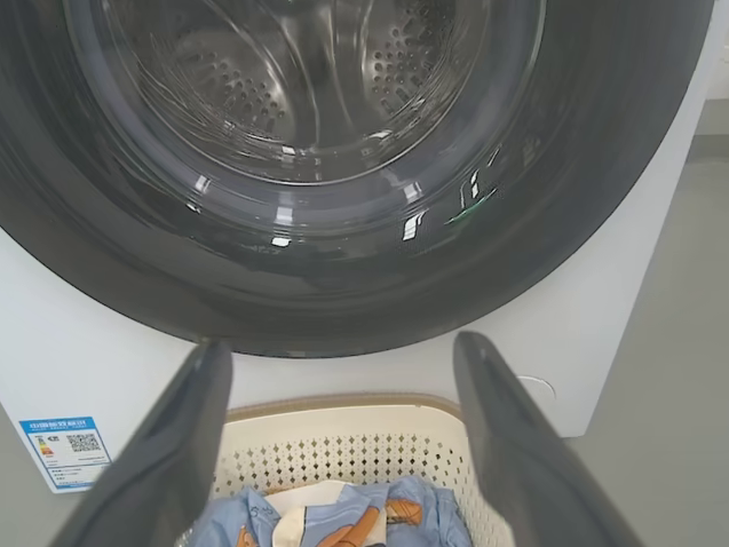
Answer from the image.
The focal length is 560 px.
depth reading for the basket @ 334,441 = 21.4 inches
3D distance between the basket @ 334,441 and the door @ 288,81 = 13.0 inches
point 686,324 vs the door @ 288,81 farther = point 686,324
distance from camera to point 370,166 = 17.4 inches
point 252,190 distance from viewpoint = 17.0 inches
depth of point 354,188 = 17.6 inches
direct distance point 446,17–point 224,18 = 6.0 inches
